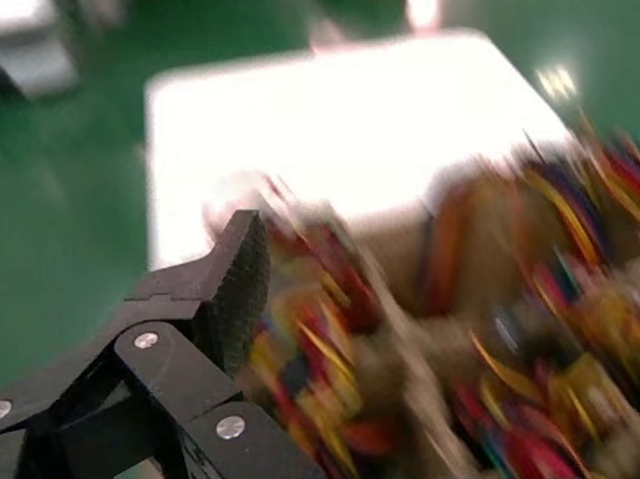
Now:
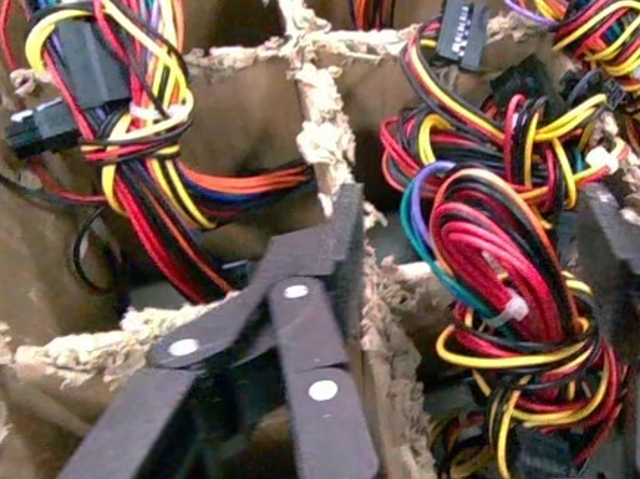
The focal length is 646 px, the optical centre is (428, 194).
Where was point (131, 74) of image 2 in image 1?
[313, 367]
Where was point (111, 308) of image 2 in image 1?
out of view
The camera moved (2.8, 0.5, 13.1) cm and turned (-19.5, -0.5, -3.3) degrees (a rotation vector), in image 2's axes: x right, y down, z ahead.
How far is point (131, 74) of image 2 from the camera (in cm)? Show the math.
Match in image 1: (313, 367)
Lens distortion: small
Corrected for the turn = (313, 367) rotated by (19.5, 0.5, 3.3) degrees = (319, 137)
Shift in x = 319 − 131 = 188 px
Pixels from centre = 319 − 428 = -109 px
Depth = (focal length × move right − pixels from centre × move ahead) / shift = (646 × 2.8 − (-109) × 13.1) / 188 = (1808.8 − (-1427.9)) / 188 = 3236.7 / 188 = 17.2 cm
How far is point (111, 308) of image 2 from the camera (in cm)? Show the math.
Match in image 1: out of view, so can't triangulate
Depth by eye ≈ 25.7 cm
